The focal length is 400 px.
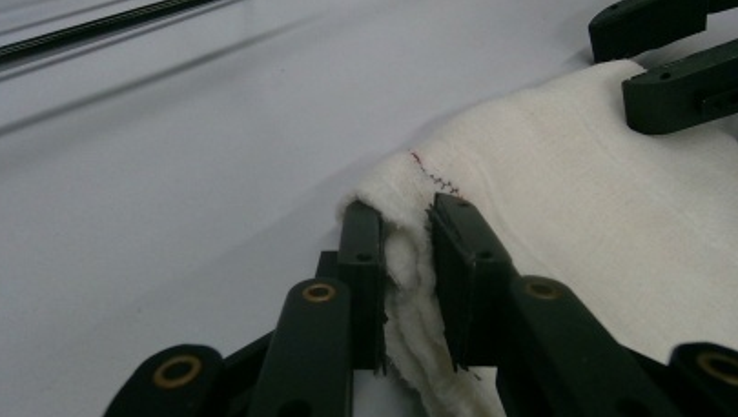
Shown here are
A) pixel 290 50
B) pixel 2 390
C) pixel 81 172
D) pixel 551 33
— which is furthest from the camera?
pixel 551 33

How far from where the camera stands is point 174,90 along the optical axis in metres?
0.128

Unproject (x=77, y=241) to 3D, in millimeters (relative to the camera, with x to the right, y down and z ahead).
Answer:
(-75, 8, 101)

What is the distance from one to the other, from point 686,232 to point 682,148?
1.42 inches

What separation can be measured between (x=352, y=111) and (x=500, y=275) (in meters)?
0.087

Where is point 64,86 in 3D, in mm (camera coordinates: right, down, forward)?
(-95, -38, 121)

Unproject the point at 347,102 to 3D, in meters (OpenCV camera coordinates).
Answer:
(-0.008, -0.037, 0.139)

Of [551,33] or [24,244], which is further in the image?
[551,33]

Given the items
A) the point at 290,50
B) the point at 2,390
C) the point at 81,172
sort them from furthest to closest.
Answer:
1. the point at 290,50
2. the point at 81,172
3. the point at 2,390

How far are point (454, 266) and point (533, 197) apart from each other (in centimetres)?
3.8

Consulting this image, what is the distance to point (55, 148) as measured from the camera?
0.112 metres

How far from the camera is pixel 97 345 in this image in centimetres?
9.1

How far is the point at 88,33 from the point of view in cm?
13.2

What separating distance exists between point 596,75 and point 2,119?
0.187 metres

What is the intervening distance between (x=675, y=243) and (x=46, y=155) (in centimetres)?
17.2

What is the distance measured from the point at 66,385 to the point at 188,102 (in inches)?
3.32

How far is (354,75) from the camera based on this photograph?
146mm

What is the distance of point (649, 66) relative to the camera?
182 millimetres

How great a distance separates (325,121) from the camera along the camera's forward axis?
13.4cm

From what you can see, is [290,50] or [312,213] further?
[290,50]

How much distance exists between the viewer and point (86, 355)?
90mm

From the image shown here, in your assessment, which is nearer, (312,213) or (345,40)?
(312,213)

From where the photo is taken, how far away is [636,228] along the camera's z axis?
102 mm
